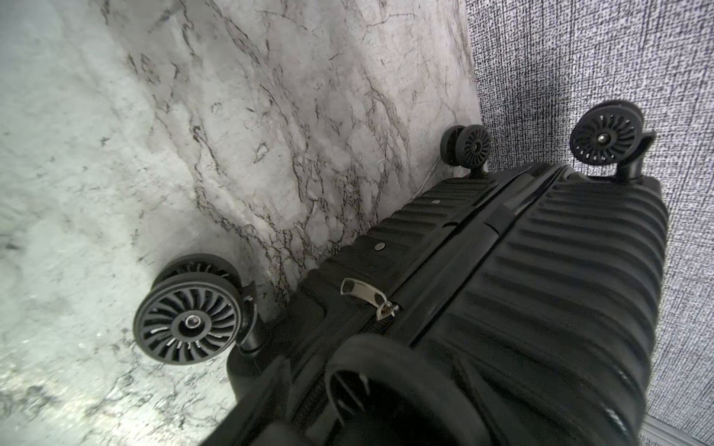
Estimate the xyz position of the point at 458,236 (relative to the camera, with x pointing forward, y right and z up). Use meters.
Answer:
(0.188, 0.071, -0.007)

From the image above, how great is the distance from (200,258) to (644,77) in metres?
0.509

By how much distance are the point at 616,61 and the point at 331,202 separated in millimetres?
389

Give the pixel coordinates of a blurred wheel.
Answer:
[387, 386]

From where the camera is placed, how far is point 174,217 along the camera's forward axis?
165mm

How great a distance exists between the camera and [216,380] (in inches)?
7.87

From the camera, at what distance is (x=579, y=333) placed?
0.118 metres

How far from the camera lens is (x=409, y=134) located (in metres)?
0.301

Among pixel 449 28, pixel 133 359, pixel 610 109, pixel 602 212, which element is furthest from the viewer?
pixel 449 28

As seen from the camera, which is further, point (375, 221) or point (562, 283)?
point (375, 221)

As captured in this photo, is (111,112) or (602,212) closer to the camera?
(111,112)

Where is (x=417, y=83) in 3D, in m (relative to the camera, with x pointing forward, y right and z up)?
(0.296, 0.063, 0.160)

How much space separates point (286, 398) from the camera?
0.235 ft

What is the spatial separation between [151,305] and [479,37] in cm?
46.3

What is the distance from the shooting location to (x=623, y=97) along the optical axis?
1.065 feet

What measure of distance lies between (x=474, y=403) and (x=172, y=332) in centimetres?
15.8

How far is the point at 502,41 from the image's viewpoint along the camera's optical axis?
0.351m

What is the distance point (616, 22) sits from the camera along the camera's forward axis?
289 millimetres
